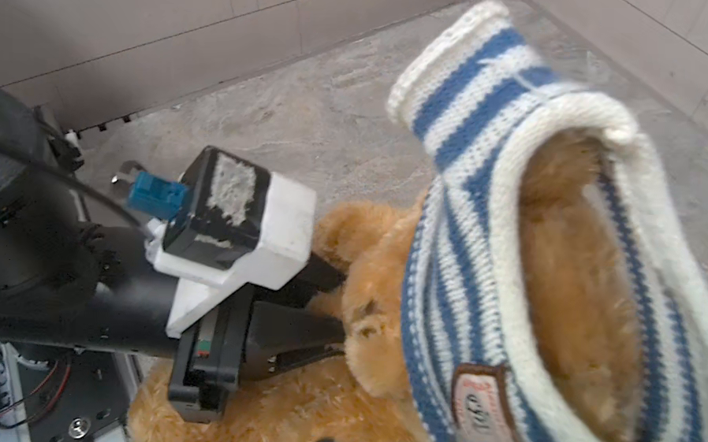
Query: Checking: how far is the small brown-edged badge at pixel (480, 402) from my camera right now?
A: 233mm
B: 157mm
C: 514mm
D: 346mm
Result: B: 157mm
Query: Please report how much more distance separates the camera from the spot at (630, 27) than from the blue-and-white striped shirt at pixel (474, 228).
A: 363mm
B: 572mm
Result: B: 572mm
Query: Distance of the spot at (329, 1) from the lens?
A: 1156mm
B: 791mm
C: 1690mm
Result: B: 791mm
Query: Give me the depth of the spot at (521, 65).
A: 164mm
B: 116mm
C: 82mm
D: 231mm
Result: A: 164mm
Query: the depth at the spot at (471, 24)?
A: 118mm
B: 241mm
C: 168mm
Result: C: 168mm
